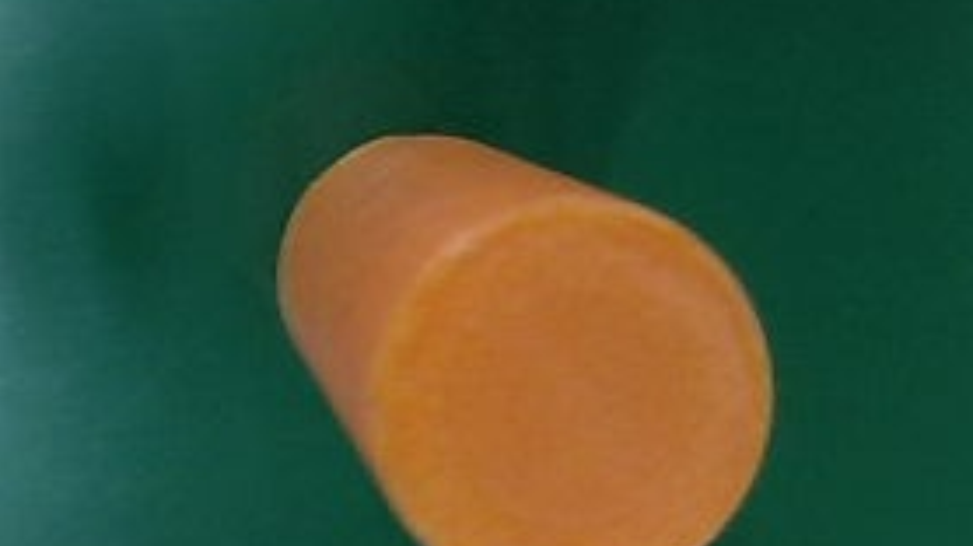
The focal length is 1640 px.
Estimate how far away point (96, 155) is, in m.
0.23
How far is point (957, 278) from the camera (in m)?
0.24
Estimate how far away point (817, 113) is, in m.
0.23
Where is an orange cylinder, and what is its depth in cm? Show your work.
Pixel: (523, 372)
Edge pixels: (357, 454), (707, 248)
Size in the image = √((707 − 357)² + (454 − 248)²) = 406 px
Real size ≈ 4.2 cm
Depth = focal length × real size / size in the image = 1640 × 4.2 / 406 = 17.0 cm
